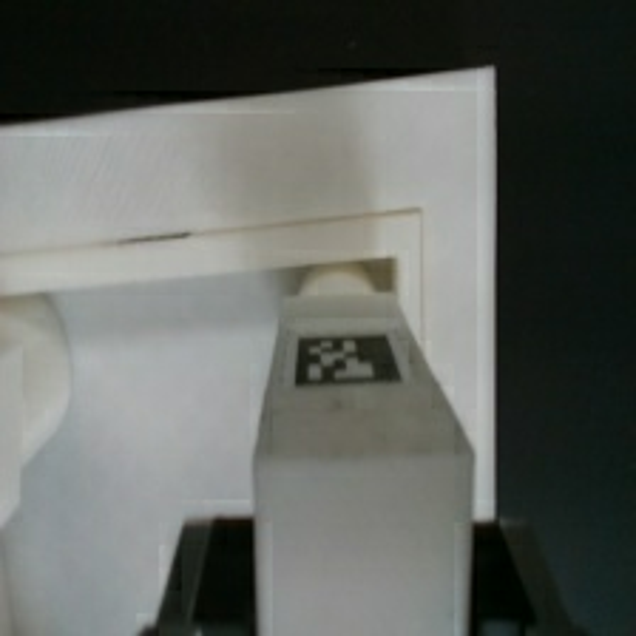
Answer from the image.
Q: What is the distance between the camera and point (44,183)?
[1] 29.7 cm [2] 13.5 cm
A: [2]
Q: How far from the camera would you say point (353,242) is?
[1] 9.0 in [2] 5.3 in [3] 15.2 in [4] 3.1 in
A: [2]
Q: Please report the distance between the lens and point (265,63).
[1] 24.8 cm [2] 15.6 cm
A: [2]
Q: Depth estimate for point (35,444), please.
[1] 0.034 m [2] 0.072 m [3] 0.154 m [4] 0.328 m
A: [3]
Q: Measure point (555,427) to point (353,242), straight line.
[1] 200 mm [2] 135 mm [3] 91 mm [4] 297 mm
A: [3]
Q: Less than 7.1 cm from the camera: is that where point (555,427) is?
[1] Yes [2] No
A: [2]
